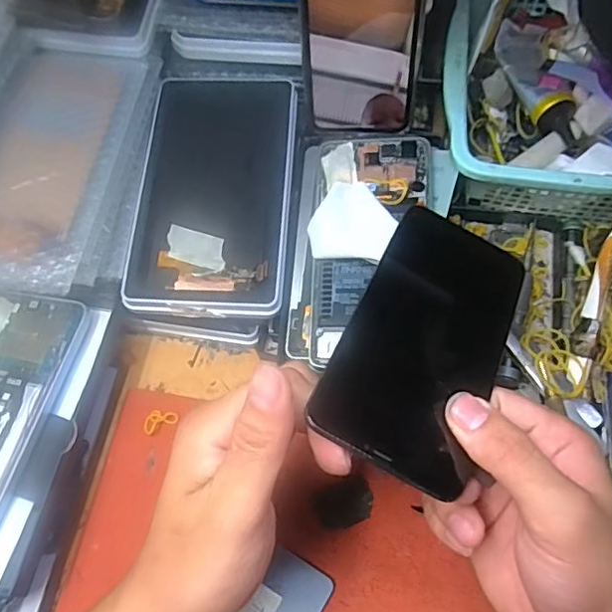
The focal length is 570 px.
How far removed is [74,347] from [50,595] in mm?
144

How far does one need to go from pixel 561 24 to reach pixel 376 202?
19.6 cm

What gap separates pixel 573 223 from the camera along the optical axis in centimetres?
40.1

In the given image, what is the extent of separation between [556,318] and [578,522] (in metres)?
0.193

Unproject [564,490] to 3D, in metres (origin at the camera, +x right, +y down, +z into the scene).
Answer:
(0.100, 0.071, 0.214)

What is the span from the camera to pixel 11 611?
12.07 inches

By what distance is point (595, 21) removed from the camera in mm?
392

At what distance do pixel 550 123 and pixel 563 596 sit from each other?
313mm

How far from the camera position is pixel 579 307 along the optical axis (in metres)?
0.366

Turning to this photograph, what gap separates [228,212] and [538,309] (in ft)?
0.708

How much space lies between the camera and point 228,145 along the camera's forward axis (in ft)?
1.300

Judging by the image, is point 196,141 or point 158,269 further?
point 196,141

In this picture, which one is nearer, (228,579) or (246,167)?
(228,579)

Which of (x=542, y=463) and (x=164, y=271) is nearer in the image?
(x=542, y=463)

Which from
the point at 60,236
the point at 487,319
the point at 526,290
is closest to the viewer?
the point at 487,319

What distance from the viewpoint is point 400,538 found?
12.74 inches

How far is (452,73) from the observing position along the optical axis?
392 mm

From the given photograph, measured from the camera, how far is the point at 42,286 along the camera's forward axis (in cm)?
31.9

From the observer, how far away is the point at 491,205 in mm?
411

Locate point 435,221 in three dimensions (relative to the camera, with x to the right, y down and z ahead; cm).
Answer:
(7.0, -4.5, 31.3)

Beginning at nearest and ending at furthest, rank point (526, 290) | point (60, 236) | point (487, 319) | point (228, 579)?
point (228, 579) → point (487, 319) → point (60, 236) → point (526, 290)

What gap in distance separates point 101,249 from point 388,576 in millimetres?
259

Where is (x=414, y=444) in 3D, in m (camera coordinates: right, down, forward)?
(0.046, 0.059, 0.236)
